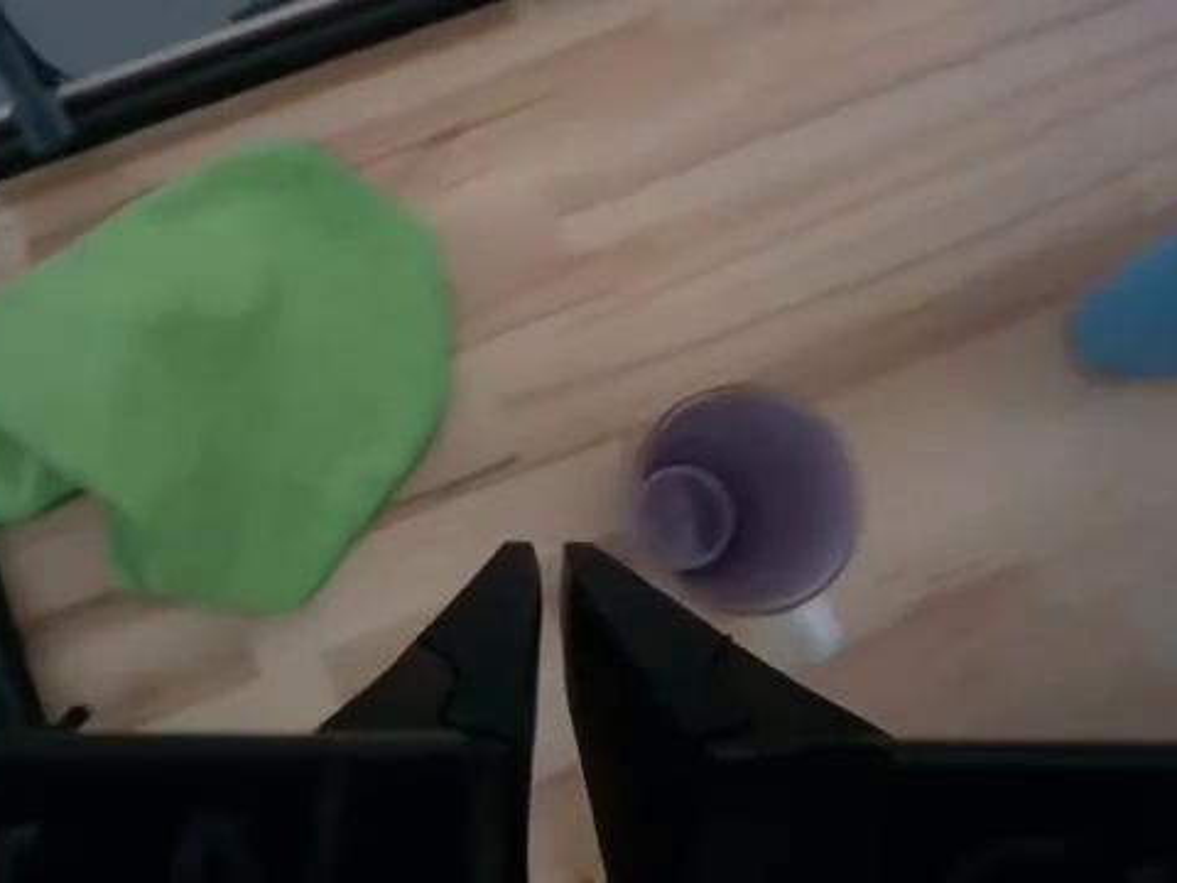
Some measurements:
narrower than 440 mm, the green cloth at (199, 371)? Yes.
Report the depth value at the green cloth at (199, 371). About 37.8 cm.
